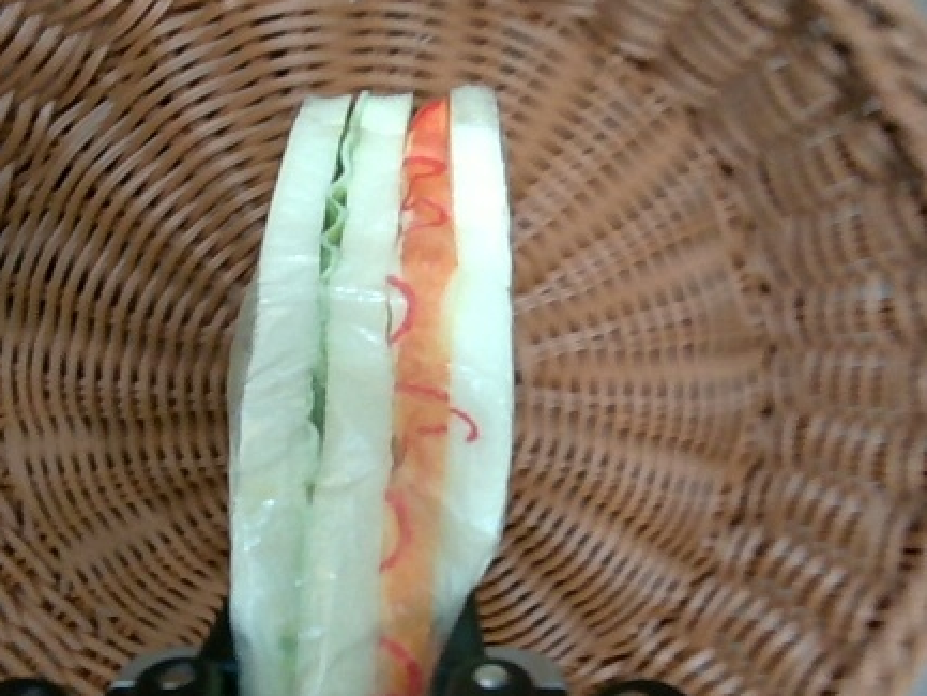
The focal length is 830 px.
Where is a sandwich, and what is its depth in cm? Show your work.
Pixel: (375, 465)
Endpoints: (229, 466), (510, 467)
Size in pixels = sqrt((510 - 229)^2 + (467 - 466)^2) = 281 px
Physical size: about 4.6 cm
Distance from the camera = focal length * physical size / size in pixels = 830 * 4.6 / 281 = 13.6 cm
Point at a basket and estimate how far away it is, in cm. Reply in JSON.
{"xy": [758, 249], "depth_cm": 22.3}
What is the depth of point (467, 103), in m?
0.161
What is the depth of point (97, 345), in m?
0.225
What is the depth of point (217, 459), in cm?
23.1
